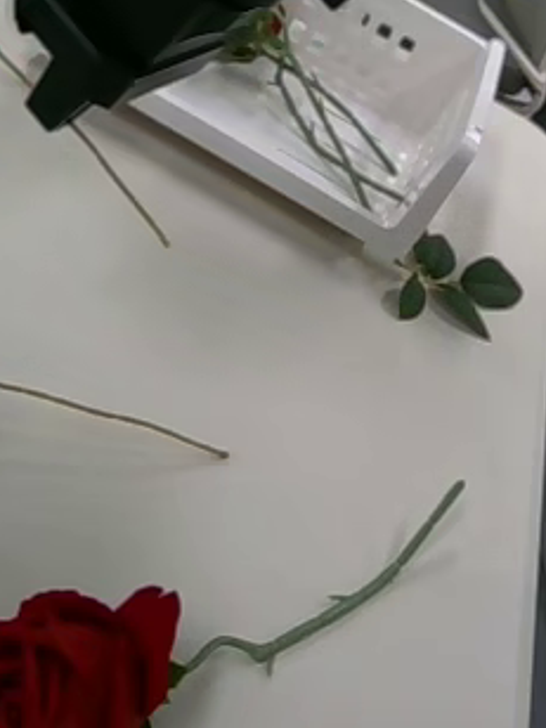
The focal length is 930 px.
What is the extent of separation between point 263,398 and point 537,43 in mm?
1578

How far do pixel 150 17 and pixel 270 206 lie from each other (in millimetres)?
353

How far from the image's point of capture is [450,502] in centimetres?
55.8

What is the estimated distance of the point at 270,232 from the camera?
69.8 cm

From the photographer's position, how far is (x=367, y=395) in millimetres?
624

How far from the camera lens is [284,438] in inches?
22.41

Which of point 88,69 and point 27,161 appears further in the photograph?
point 27,161

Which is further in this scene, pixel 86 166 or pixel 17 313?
pixel 86 166

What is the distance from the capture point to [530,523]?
61.1 centimetres

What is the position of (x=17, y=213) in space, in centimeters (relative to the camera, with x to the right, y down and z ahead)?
(-16.6, -9.8, 59.6)

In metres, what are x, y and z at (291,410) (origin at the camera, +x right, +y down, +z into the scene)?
(0.012, 0.027, 0.587)

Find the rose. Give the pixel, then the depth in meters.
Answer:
[69, 710], 0.354 meters

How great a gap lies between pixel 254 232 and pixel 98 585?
1.035 feet

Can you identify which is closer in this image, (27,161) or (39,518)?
(39,518)

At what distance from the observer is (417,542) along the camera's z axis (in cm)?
54.5

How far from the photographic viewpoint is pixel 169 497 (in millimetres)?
507

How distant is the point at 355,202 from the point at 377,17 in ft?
0.72

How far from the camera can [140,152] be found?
2.275ft
